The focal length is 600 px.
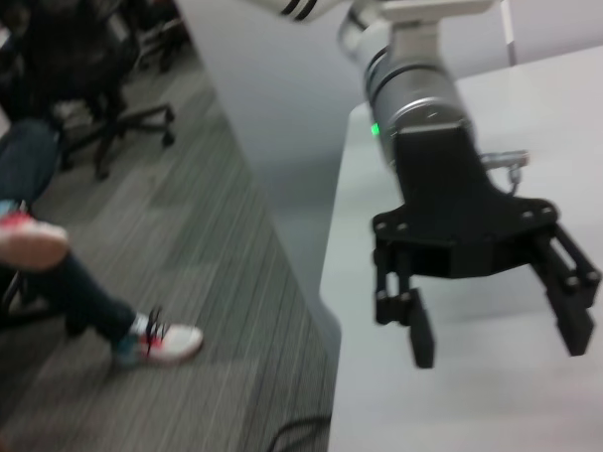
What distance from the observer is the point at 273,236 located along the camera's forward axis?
203.4 centimetres

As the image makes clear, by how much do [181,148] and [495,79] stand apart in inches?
95.41

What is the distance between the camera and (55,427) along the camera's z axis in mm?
1577

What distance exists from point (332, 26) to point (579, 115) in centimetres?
31.9

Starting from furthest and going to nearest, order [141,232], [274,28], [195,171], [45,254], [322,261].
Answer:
[195,171]
[141,232]
[45,254]
[322,261]
[274,28]

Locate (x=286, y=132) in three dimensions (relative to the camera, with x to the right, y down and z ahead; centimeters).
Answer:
(-2.1, -13.3, 85.5)

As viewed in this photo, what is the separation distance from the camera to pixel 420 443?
34.7cm

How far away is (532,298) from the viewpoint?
1.356 ft

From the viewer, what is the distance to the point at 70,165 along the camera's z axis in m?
3.314

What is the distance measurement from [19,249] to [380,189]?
1073mm

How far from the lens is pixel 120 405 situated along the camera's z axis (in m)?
1.565

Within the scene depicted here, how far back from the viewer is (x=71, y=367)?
177.9cm

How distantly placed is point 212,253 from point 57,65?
139.3 cm

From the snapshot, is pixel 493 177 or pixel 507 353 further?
pixel 493 177

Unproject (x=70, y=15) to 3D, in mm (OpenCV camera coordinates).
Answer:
(-1033, -941, 2748)

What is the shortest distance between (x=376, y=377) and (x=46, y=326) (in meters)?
1.857

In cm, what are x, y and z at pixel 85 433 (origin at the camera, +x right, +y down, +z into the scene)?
(-53.6, 51.8, 152.0)

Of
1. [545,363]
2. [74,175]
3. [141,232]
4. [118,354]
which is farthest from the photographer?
[74,175]

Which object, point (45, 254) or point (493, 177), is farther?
point (45, 254)

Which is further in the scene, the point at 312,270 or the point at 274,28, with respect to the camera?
the point at 312,270

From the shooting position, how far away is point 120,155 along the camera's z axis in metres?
3.200

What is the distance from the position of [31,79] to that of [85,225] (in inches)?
30.87

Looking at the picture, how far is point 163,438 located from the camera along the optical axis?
4.666ft
